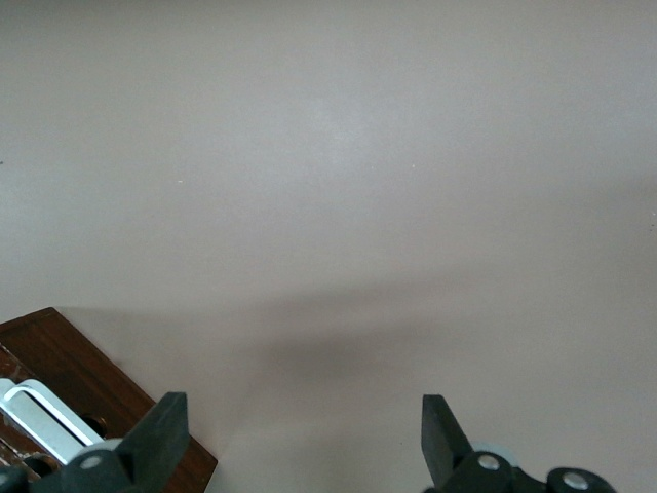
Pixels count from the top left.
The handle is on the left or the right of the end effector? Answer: left
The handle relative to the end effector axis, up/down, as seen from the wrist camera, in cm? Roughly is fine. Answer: 17 centimeters down
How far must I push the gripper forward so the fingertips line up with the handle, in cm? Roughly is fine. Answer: about 26 centimeters
